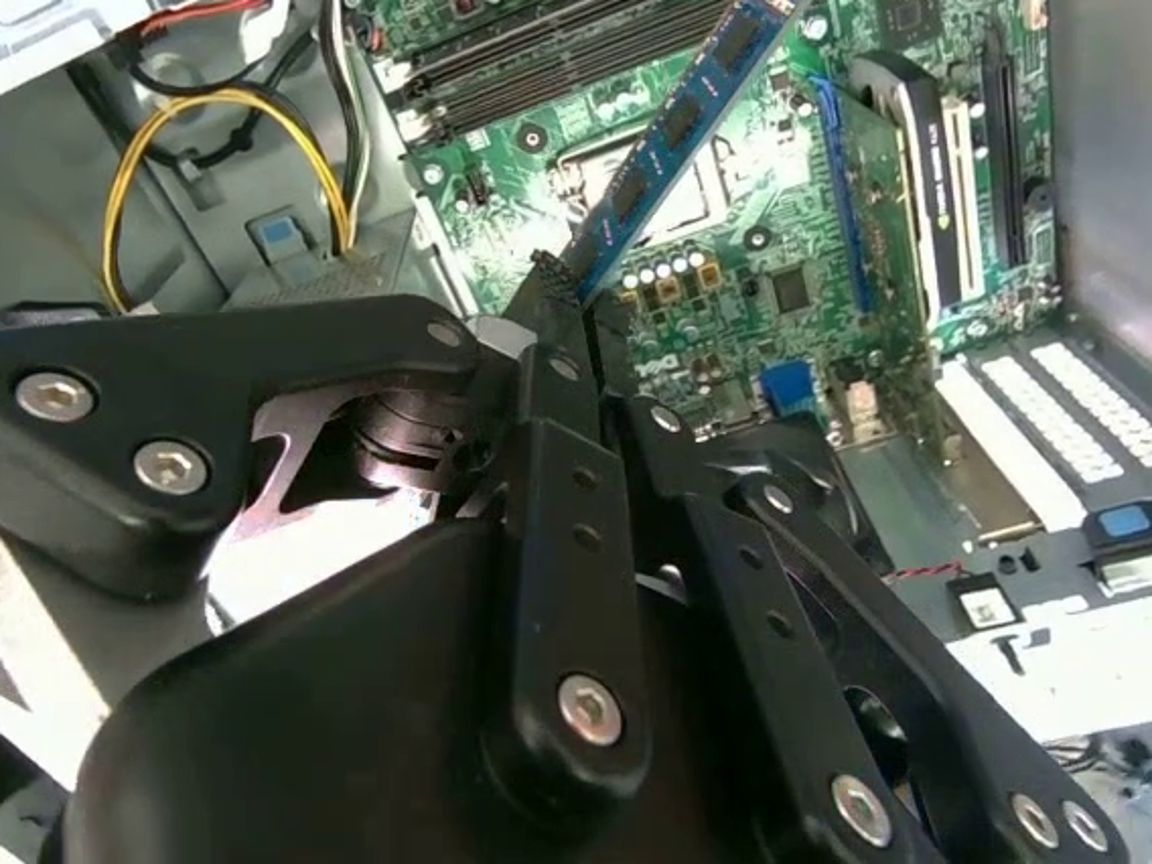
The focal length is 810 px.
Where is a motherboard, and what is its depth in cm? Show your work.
Pixel: (856, 234)
Edges: (413, 175), (1050, 164)
Size in the image = sqrt((1050 - 413)^2 + (175 - 164)^2) = 637 px
Physical size ≈ 25.9 cm
Depth = focal length * physical size / size in the image = 810 * 25.9 / 637 = 32.9 cm
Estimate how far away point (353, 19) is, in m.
0.296
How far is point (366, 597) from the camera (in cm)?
7.1
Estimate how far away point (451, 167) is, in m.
0.330
